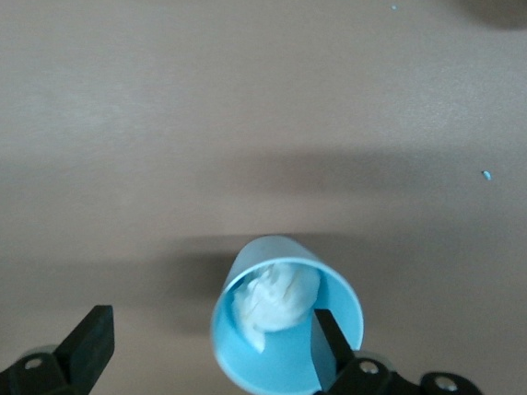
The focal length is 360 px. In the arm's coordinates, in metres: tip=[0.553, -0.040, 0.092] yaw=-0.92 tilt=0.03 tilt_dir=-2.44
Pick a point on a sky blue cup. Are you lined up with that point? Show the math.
Sky blue cup: pixel (280, 374)
Spot straight below the gripper: (216, 298)
Error right in the picture ~ 0.036 m
Error up in the picture ~ -0.047 m
Picture right, in the arm's axes = (cos(yaw), sin(yaw)) = (cos(-0.92), sin(-0.92)) = (0.606, -0.796)
Picture up, in the arm's axes = (-sin(yaw), cos(yaw)) = (0.796, 0.606)
Move = error right * picture right + error up * picture up = 0.036 * (0.606, -0.796) + (-0.047) * (0.796, 0.606) = (-0.016, -0.057) m
Target = tip + move = (0.553, -0.040) + (-0.016, -0.057) = (0.537, -0.097) m
Length of the move = sqrt((-0.016)**2 + (-0.057)**2) = 0.059 m
Lined up (within 0.02 m)? 0.059 >= 0.02, so no
